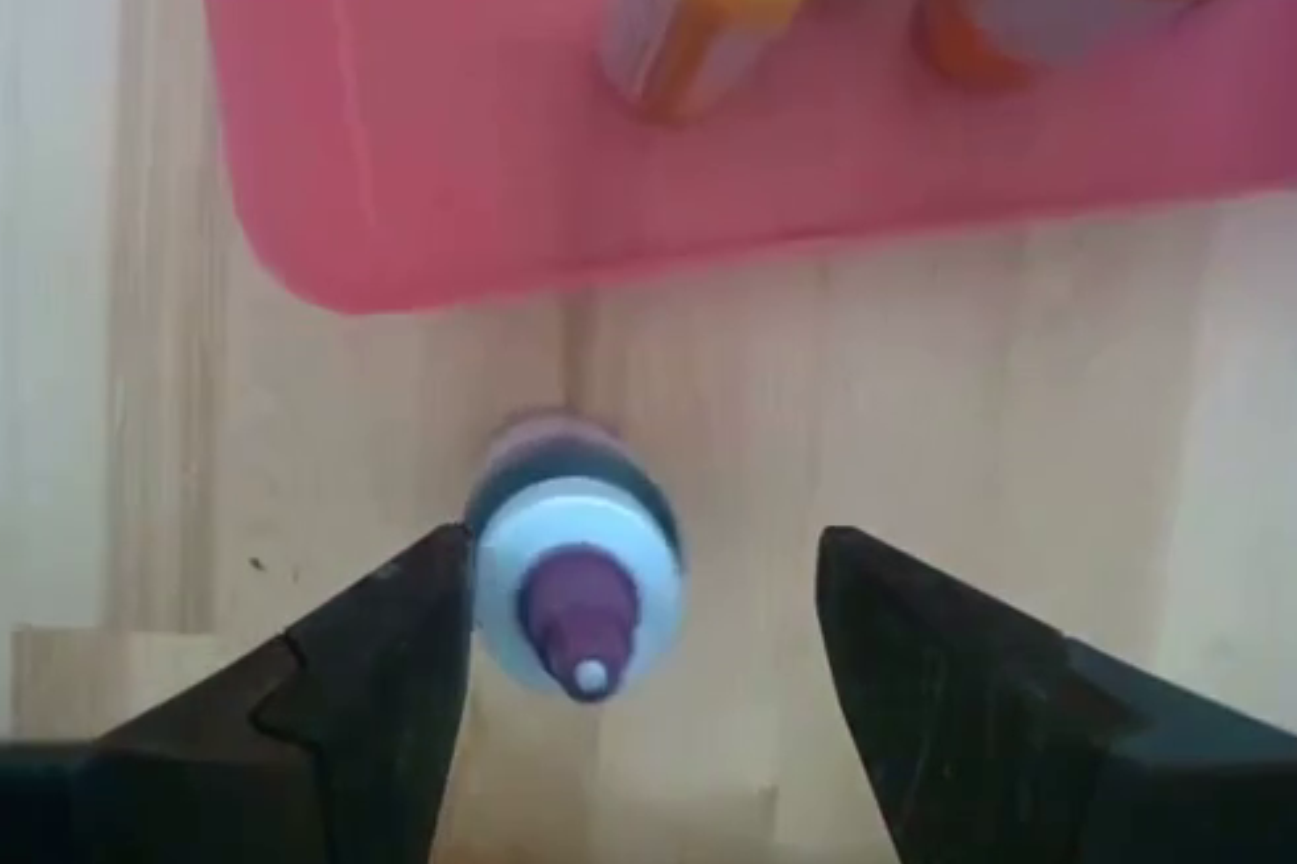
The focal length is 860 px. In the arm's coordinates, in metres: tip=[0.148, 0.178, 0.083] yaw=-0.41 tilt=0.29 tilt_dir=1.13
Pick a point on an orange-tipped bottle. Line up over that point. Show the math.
Orange-tipped bottle: at (1023, 11)
Where the gripper would land: (661, 574)
Gap right in the picture ≈ 0.075 m
Gap up in the picture ≈ 0.095 m
Picture right, in the arm's axes = (cos(yaw), sin(yaw)) = (cos(-0.41), sin(-0.41)) = (0.917, -0.399)
Picture up, in the arm's axes = (-sin(yaw), cos(yaw)) = (0.399, 0.917)
Move = gap right * picture right + gap up * picture up = 0.075 * (0.917, -0.399) + 0.095 * (0.399, 0.917) = (0.107, 0.057) m
Goal = tip + move = (0.148, 0.178) + (0.107, 0.057) = (0.255, 0.235) m
Distance to move = sqrt(0.107^2 + 0.057^2) = 0.121 m
Lined up to begin with (within 0.02 m)? 0.121 >= 0.02, so no
